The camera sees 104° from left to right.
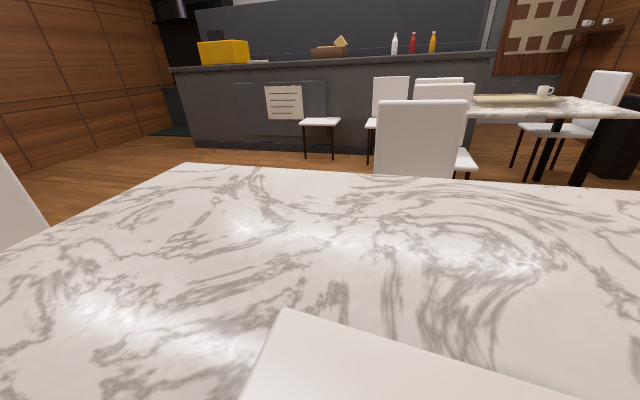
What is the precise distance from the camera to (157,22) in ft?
14.910

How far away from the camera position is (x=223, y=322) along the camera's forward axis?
38.7 centimetres

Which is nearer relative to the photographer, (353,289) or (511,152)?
(353,289)

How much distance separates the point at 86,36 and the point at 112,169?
2.248 m

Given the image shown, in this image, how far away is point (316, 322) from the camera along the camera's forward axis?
296 millimetres

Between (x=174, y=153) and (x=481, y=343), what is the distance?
4260 mm

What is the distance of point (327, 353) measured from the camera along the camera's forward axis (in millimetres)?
265

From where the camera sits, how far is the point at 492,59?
4.004m

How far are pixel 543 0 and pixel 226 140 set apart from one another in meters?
4.889

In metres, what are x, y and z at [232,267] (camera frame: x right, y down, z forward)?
(-0.170, 0.131, 0.492)

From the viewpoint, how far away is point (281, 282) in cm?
45.2

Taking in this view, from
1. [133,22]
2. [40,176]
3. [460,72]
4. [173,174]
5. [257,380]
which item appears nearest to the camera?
[257,380]

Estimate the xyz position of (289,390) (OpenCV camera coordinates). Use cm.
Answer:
(-2.8, 17.2, 22.9)

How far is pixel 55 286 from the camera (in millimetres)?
470

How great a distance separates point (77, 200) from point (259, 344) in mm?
3186

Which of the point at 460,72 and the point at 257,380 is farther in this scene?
the point at 460,72

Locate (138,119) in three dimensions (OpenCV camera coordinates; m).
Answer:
(-3.329, -1.477, 4.656)

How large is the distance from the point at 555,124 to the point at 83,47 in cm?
595.5

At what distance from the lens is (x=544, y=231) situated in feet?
1.784

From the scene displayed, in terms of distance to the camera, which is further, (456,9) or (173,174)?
(456,9)

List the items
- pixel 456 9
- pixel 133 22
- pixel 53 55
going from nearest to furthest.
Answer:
pixel 456 9 → pixel 53 55 → pixel 133 22

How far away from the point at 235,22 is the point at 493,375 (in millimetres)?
4636

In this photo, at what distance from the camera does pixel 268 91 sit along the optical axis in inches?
127.00
